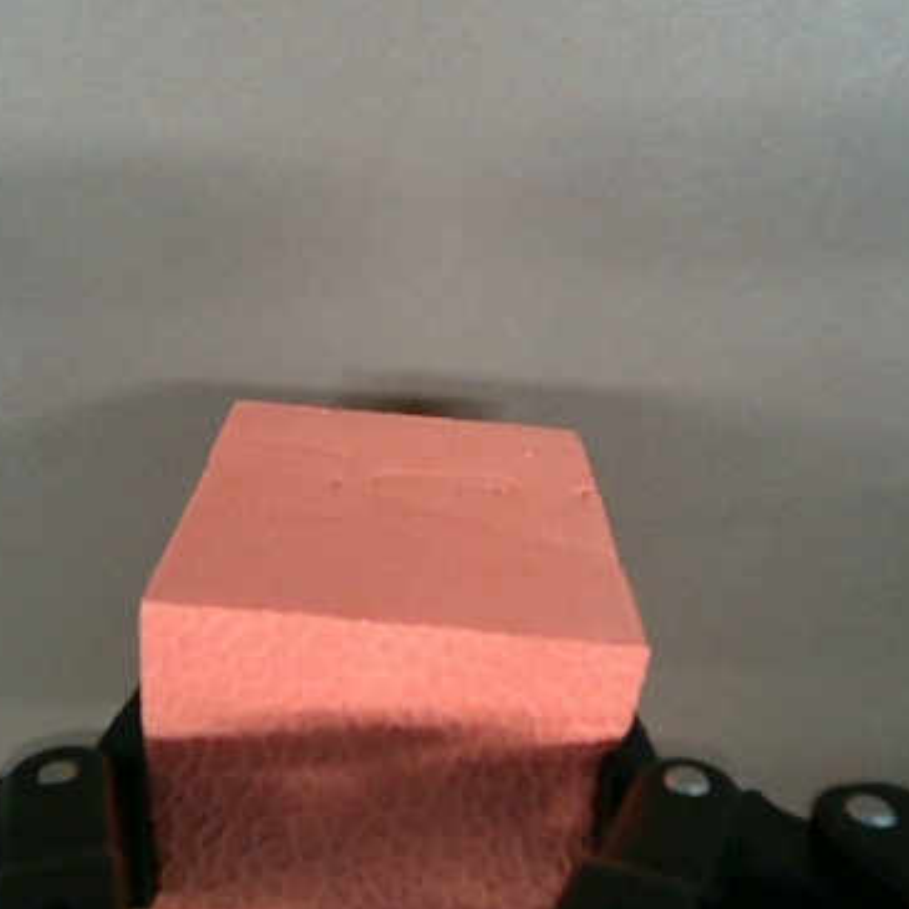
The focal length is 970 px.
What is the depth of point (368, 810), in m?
0.12
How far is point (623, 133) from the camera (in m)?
0.19
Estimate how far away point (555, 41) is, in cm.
18.3
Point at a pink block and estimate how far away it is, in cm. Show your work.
Pixel: (395, 648)
Endpoints: (143, 670), (643, 670)
Size in the image = 643 − 143 = 500 px
True size ≈ 5.9 cm
Depth = focal length × true size ÷ size in the image = 970 × 5.9 ÷ 500 = 11.4 cm
